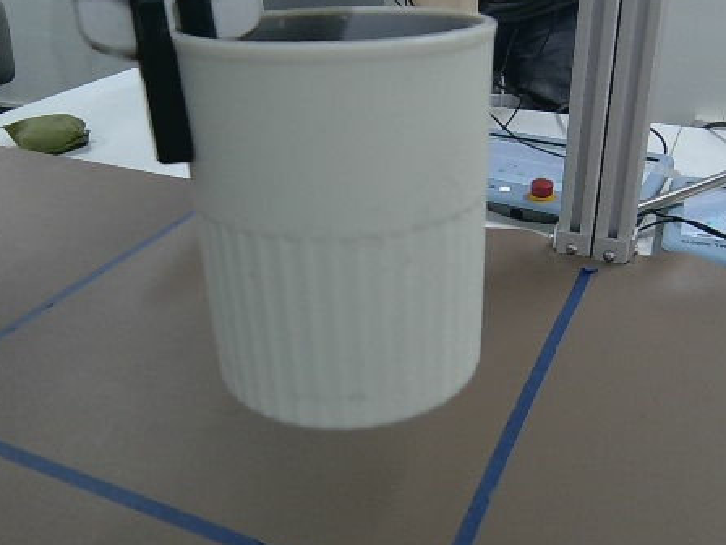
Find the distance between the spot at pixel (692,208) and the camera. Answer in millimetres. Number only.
896
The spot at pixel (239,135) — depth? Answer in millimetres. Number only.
207
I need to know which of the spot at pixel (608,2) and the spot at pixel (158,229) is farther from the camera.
spot at pixel (158,229)
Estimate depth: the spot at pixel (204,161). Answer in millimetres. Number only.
218
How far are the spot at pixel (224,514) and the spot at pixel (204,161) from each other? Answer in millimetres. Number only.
267
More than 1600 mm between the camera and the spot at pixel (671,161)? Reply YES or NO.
NO
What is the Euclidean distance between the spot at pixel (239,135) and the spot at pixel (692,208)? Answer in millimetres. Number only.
817
